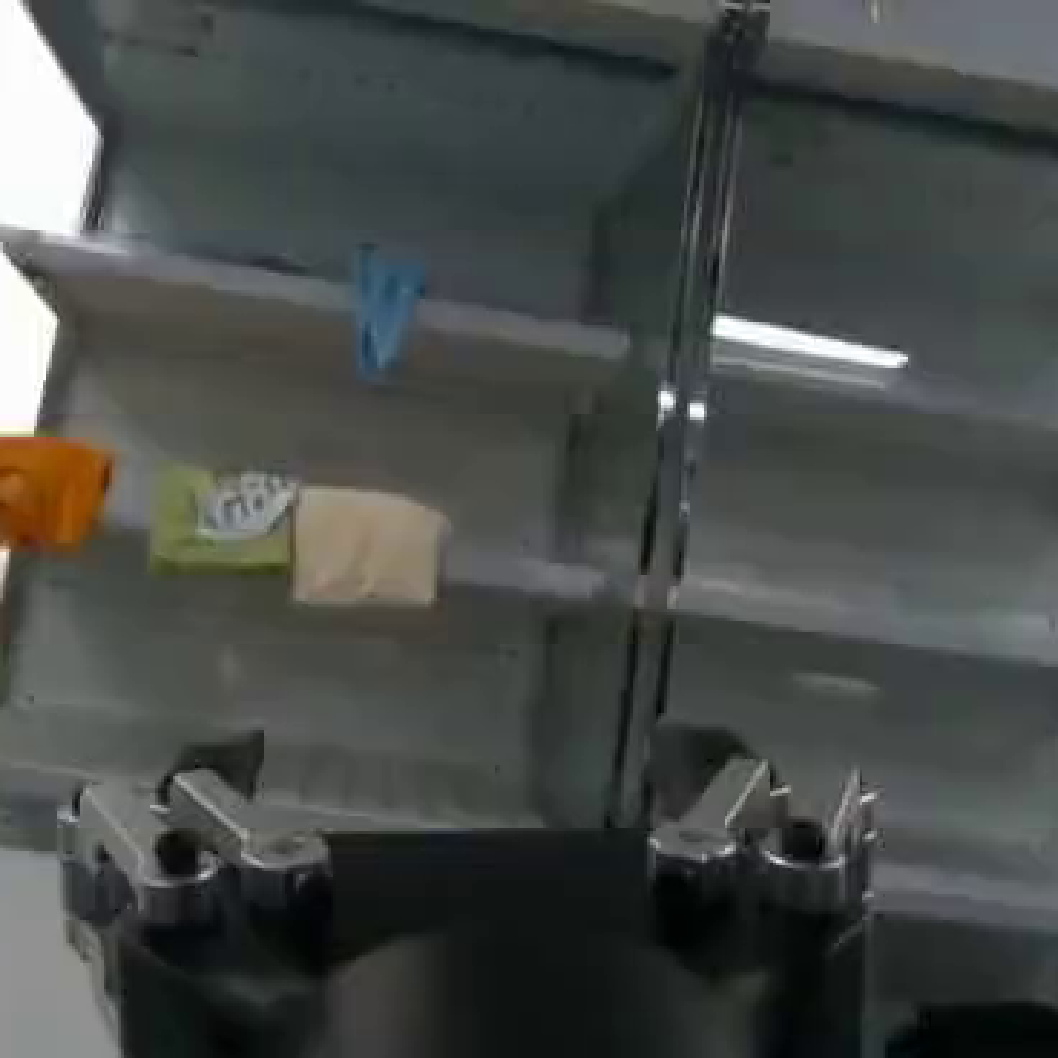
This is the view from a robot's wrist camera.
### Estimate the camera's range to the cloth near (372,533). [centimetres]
126.5 centimetres

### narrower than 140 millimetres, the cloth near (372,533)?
No

